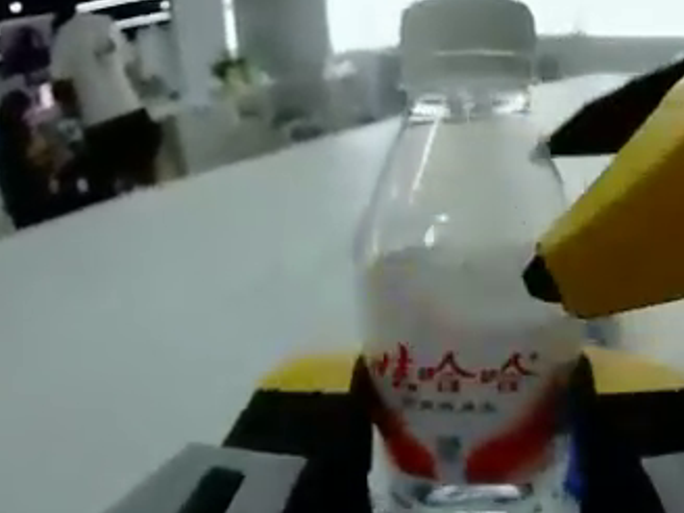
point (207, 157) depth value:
2.96 metres
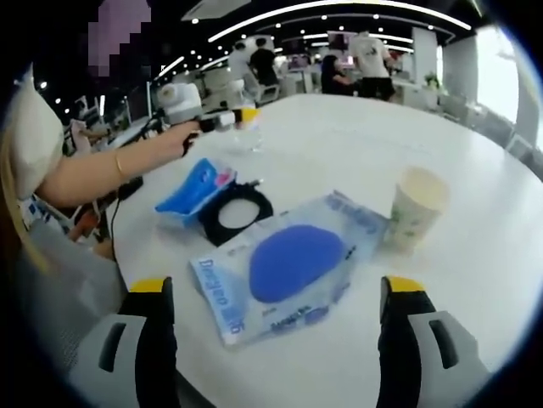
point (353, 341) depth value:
0.11 metres
